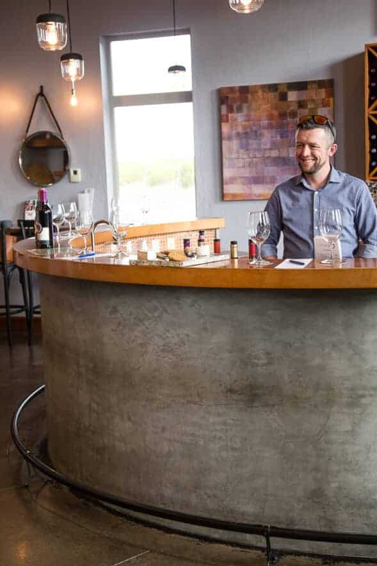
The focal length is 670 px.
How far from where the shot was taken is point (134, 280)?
267cm

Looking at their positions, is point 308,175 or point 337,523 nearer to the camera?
point 337,523

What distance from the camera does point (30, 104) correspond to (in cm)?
718

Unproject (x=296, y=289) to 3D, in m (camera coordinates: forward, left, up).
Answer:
(2.53, -0.41, -0.02)

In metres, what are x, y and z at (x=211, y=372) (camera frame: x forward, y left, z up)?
(2.68, -0.09, -0.35)

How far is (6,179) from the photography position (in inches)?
289

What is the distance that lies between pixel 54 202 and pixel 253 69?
249 centimetres

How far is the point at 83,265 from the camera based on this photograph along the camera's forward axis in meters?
2.85

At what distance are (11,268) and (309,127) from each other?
166 inches

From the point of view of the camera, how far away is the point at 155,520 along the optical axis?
2881 mm

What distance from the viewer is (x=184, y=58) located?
6833 millimetres

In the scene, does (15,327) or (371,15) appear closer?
(371,15)

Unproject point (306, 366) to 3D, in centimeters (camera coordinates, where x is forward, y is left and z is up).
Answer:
(254, -45, -32)

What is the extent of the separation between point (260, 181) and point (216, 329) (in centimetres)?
413

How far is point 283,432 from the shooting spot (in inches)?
102

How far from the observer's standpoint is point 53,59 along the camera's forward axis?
23.2ft

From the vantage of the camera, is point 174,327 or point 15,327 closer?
point 174,327

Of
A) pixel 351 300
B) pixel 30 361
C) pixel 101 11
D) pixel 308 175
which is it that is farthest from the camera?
pixel 101 11

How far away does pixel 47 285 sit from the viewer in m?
3.44

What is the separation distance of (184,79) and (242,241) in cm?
171

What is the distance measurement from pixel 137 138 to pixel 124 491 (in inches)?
190

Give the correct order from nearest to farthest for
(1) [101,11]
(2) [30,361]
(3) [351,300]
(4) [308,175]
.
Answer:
(3) [351,300]
(4) [308,175]
(2) [30,361]
(1) [101,11]

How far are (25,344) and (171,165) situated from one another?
2.38 metres
